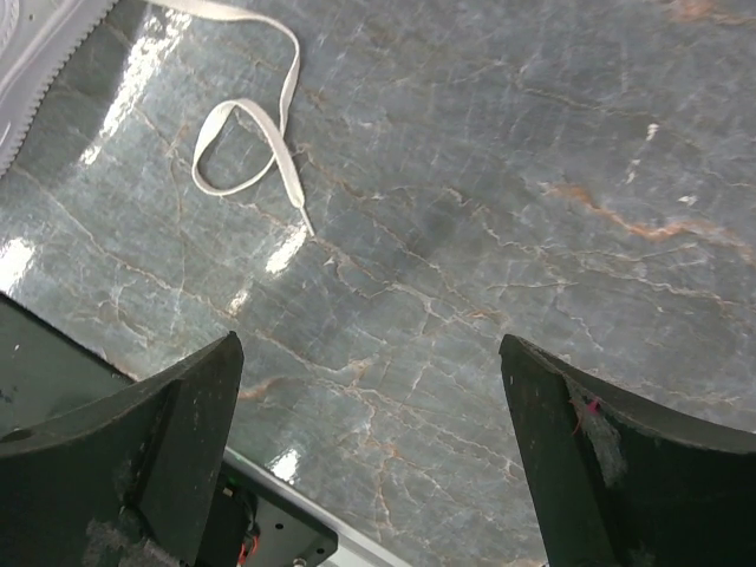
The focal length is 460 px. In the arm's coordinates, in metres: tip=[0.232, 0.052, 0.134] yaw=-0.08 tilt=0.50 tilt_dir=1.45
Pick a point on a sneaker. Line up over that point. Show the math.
Sneaker: at (40, 30)
Going straight down, the gripper lands at: (365, 242)
Error right in the image ≈ -0.133 m
Error up in the image ≈ 0.103 m
Image right, in the arm's axes = (cos(yaw), sin(yaw)) = (cos(-0.08), sin(-0.08)) = (0.997, -0.080)
Image up, in the arm's axes = (-sin(yaw), cos(yaw)) = (0.080, 0.997)
Move = error right × image right + error up × image up = -0.133 × (0.997, -0.080) + 0.103 × (0.080, 0.997) = (-0.124, 0.113) m
Goal = tip + move = (0.232, 0.052) + (-0.124, 0.113) = (0.108, 0.165) m
Distance to move = √((-0.124)² + 0.113²) = 0.168 m
Already lined up (within 0.02 m)? 0.168 ≥ 0.02, so no
